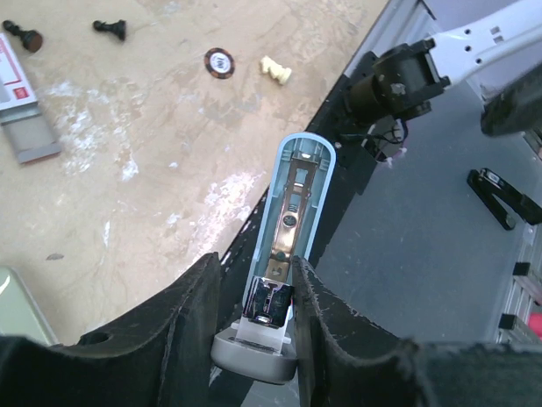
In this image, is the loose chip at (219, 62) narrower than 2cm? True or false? False.
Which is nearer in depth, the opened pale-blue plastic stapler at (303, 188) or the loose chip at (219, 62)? In the depth comparison of the opened pale-blue plastic stapler at (303, 188) and the loose chip at (219, 62), the closer one is the opened pale-blue plastic stapler.
